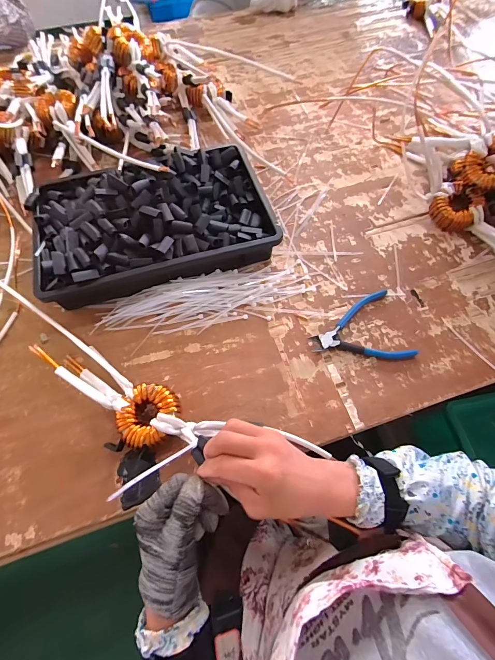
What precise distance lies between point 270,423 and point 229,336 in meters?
0.139

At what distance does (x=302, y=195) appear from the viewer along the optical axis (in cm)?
60.9

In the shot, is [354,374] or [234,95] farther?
[234,95]

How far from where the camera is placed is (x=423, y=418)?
32.98 inches

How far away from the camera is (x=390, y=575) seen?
260mm

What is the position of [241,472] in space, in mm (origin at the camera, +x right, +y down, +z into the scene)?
(-6, 125, 283)

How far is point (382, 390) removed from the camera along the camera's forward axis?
43.5 cm

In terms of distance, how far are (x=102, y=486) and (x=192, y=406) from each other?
139mm

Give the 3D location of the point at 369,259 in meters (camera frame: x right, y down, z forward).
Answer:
(0.206, -0.118, 0.541)

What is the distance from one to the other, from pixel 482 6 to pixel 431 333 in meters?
1.074

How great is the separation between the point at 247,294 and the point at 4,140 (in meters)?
0.585

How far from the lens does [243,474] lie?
0.282 metres

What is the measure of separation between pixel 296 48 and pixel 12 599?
1824mm

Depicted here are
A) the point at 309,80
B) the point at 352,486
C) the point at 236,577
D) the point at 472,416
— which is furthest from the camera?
the point at 472,416

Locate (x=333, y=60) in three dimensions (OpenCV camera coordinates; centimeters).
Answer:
(21.5, -67.3, 80.2)

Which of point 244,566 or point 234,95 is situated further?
point 234,95

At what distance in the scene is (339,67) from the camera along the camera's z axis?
2.601ft

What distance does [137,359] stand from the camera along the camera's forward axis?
0.465 meters

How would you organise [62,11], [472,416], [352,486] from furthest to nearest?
[62,11] → [472,416] → [352,486]

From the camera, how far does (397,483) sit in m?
0.320

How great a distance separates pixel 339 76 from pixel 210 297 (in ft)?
2.210

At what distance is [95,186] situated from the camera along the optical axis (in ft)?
1.664

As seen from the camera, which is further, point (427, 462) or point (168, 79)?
point (168, 79)
